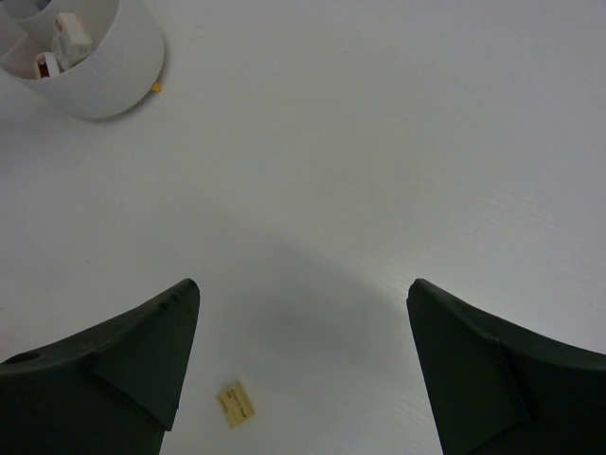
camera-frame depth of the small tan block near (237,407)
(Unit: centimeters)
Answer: about 32.3cm
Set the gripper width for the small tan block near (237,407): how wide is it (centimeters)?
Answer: about 2.4cm
